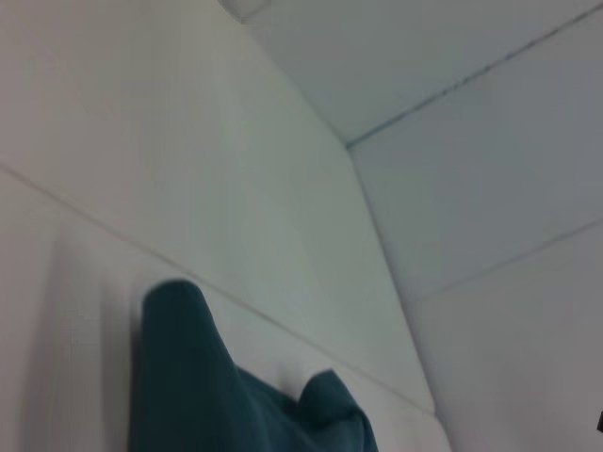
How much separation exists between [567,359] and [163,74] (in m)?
0.667

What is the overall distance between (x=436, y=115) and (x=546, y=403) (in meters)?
0.565

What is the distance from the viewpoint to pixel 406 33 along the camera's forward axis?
1.009m

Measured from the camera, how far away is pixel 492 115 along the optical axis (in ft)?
3.464

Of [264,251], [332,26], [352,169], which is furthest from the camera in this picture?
[352,169]

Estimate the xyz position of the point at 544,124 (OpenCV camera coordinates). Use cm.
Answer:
(42.6, -18.1, 99.3)

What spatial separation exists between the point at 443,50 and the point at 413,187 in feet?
0.834

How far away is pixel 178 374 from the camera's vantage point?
305 mm

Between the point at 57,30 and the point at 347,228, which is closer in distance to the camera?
the point at 57,30

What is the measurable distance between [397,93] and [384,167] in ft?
0.468

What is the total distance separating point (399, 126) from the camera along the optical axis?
115.9cm

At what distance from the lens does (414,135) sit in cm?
113.2

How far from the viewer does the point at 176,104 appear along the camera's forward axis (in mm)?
569

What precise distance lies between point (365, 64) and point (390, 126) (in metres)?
0.167

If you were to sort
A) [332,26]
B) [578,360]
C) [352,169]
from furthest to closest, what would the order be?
1. [352,169]
2. [332,26]
3. [578,360]

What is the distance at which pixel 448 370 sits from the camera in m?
0.907

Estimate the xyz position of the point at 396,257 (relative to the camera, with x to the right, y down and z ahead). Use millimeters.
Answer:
(182, 50, 1042)

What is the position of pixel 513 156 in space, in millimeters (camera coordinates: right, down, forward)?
(376, -127, 1000)

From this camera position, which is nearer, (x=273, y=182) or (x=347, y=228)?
(x=273, y=182)

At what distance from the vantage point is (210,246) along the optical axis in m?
0.492

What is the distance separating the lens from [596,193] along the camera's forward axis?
897mm

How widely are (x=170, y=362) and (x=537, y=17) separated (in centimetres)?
98.0

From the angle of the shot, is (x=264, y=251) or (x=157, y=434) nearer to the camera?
(x=157, y=434)
